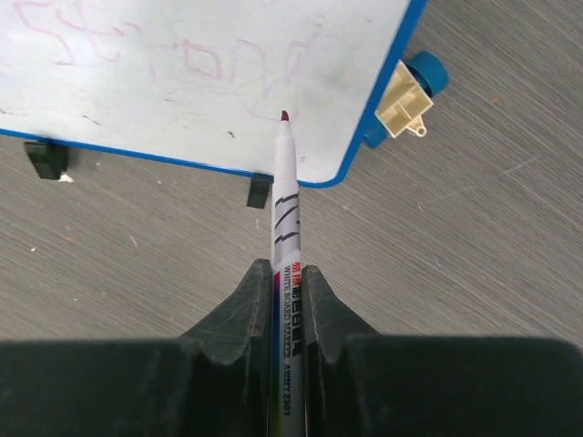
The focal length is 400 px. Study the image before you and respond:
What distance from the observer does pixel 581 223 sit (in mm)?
308

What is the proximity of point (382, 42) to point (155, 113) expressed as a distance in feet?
0.421

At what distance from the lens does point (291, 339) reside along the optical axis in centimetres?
10.8

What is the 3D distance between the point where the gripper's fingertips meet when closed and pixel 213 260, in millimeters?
169

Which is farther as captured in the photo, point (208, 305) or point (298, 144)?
point (208, 305)

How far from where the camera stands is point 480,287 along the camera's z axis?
32.1 centimetres

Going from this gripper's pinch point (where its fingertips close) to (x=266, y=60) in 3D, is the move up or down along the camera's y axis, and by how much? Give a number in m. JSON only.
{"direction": "up", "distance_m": 0.089}

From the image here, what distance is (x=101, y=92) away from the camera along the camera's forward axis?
0.683ft

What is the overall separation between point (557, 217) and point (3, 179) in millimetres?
420

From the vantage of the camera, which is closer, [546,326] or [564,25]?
[564,25]

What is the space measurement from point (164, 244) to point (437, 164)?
21.5 cm

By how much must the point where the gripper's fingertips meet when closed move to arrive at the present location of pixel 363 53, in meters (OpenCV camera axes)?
(0.031, -0.088, 0.013)

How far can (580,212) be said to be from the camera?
305 millimetres

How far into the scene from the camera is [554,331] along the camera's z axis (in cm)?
33.4

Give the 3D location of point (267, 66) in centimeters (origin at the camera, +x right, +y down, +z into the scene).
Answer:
(-1.1, -6.7, 17.6)

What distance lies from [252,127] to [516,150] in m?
0.203

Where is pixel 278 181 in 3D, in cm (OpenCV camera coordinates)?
(-0.5, -1.3, 14.2)

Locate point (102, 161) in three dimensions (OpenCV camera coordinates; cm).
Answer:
(-13.5, -4.1, 28.3)

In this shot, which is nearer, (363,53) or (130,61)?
(363,53)

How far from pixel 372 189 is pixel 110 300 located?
0.732 ft

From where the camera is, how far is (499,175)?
29.5 centimetres

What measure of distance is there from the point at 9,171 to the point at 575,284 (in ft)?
1.478

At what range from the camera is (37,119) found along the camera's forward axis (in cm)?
23.7

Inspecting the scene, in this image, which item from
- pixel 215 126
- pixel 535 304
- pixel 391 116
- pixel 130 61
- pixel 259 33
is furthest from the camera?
pixel 535 304

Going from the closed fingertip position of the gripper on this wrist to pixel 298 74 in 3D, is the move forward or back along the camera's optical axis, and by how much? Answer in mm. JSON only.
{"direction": "forward", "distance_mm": 28}

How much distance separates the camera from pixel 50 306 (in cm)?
31.3

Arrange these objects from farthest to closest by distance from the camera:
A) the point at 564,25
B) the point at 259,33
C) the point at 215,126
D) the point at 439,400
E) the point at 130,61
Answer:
the point at 564,25, the point at 215,126, the point at 130,61, the point at 259,33, the point at 439,400
